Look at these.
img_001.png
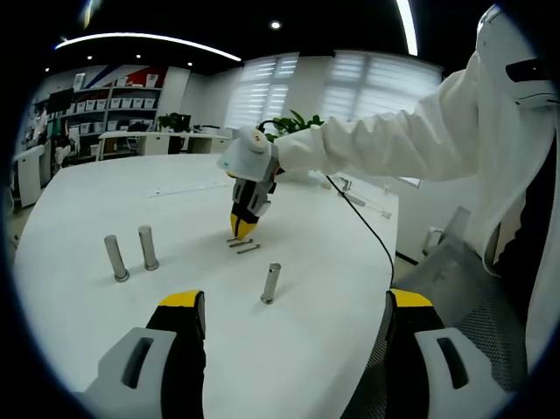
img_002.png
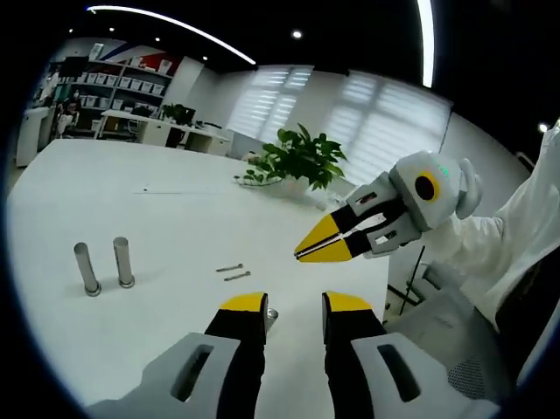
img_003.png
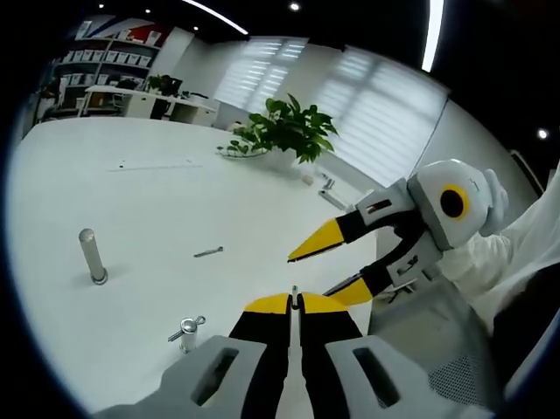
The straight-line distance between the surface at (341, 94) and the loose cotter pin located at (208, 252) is 267 cm.
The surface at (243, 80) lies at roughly 283 cm from the camera.
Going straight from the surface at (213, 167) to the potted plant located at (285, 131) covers 35 cm.
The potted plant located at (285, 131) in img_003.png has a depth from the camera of 73 cm.
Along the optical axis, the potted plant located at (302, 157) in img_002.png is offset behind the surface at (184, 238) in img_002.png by 49 cm.
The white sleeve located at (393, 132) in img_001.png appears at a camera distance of 24 cm.
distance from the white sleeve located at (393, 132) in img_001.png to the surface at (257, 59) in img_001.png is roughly 439 cm
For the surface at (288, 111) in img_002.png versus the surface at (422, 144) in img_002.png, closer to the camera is the surface at (422, 144) in img_002.png.
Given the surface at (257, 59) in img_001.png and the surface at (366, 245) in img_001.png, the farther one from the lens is the surface at (257, 59) in img_001.png.
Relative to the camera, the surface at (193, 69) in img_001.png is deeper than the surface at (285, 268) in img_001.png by 321 cm.
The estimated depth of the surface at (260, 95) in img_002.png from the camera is 323 cm.
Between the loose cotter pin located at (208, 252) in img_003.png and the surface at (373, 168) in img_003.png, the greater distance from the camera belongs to the surface at (373, 168) in img_003.png.
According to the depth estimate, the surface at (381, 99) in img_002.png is 206 cm from the camera.
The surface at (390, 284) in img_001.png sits 32 cm from the camera.
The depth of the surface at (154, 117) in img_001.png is 331 cm.
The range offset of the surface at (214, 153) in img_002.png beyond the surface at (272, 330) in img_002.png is 266 cm.
